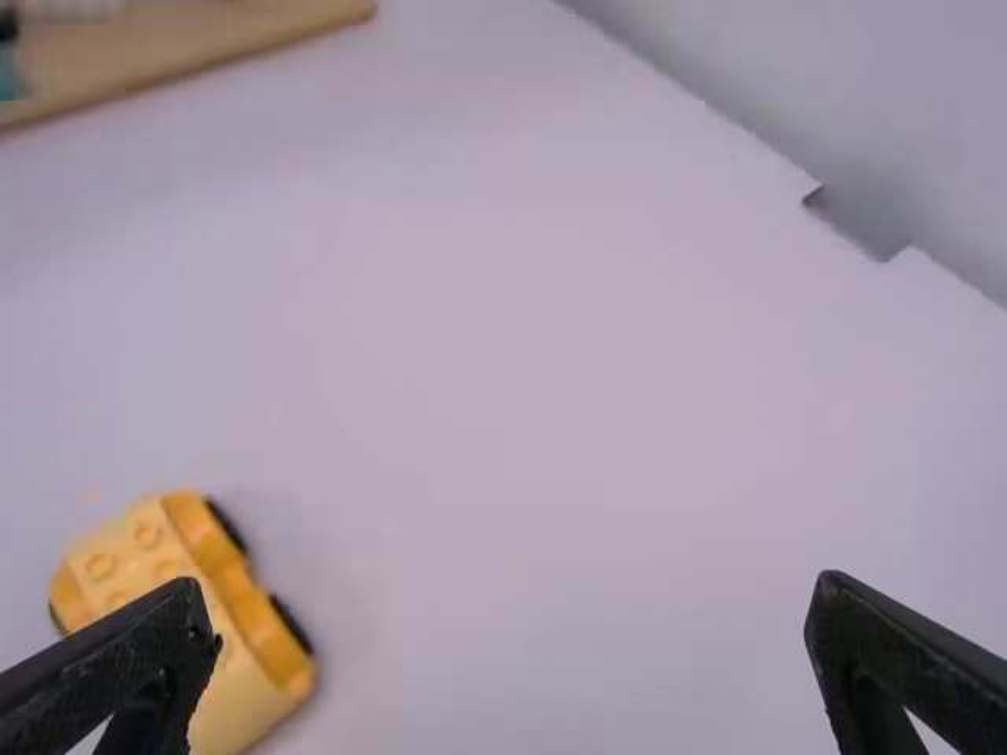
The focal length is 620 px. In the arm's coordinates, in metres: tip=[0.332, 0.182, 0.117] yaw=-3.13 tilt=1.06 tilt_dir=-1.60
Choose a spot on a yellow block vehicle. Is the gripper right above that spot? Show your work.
Yellow block vehicle: pixel (173, 535)
Spot straight below the gripper: (479, 723)
Error right in the picture ≈ -0.107 m
Error up in the picture ≈ 0.051 m
Picture right, in the arm's axes = (cos(yaw), sin(yaw)) = (cos(-3.13), sin(-3.13)) = (-1.000, -0.012)
Picture up, in the arm's axes = (-sin(yaw), cos(yaw)) = (0.012, -1.000)
Move = error right × picture right + error up × picture up = -0.107 × (-1.000, -0.012) + 0.051 × (0.012, -1.000) = (0.108, -0.050) m
New position = tip + move = (0.332, 0.182) + (0.108, -0.050) = (0.440, 0.132) m
Distance to move = √(0.108² + (-0.050)²) = 0.119 m
Lined up (within 0.02 m)? 0.119 ≥ 0.02, so no
